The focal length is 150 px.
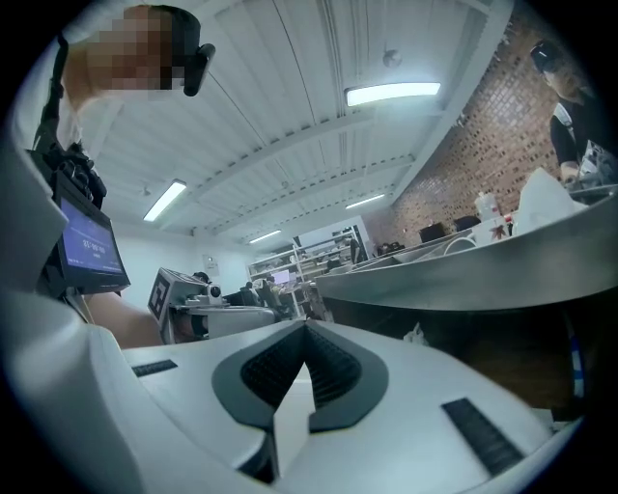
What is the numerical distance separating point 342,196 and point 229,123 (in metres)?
3.231

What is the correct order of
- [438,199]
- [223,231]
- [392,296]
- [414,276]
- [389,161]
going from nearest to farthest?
[414,276], [392,296], [438,199], [389,161], [223,231]

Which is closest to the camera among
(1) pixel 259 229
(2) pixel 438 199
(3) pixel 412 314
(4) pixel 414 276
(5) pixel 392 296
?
(4) pixel 414 276

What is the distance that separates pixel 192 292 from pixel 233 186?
2709 millimetres

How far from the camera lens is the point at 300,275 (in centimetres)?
391.4

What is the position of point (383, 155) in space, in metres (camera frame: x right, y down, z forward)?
(1.535, -1.836, 2.506)

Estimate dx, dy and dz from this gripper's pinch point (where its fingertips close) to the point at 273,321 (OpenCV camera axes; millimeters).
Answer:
(-29, 25, 29)

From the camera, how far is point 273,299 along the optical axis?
3086 mm

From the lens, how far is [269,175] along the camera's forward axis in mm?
2369

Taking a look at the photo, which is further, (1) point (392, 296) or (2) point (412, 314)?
(2) point (412, 314)

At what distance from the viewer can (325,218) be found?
416.2cm

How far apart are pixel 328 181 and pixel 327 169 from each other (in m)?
0.376

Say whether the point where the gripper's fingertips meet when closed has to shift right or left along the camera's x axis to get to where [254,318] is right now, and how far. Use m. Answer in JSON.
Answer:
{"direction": "left", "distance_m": 0.047}

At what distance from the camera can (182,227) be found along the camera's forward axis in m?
2.873

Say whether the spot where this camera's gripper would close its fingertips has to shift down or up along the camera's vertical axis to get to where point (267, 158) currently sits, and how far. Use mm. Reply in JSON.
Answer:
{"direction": "up", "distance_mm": 1251}

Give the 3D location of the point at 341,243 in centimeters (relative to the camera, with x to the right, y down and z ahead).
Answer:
(91.5, -4.6, 402.6)

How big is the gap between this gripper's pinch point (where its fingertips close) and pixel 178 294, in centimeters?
15.4

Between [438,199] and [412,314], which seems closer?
[412,314]

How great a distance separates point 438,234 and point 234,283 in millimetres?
5016

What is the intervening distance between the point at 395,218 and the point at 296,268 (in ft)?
10.780

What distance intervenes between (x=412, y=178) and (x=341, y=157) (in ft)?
6.081

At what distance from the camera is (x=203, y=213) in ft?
9.046

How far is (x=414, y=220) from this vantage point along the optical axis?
3.190 meters

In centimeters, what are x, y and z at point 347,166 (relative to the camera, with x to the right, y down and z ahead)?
(77.5, -160.0, 268.2)

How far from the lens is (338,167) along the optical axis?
2.660 meters

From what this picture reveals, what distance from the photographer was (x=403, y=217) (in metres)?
3.745
